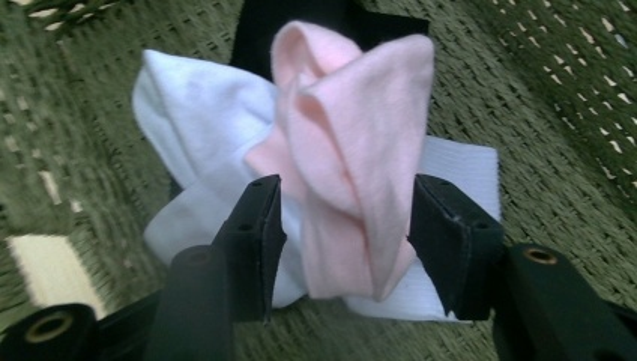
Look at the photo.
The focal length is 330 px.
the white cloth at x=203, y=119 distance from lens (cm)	17.3
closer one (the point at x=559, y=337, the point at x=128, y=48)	point at x=559, y=337
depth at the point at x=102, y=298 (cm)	12.1
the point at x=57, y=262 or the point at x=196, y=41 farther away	point at x=196, y=41
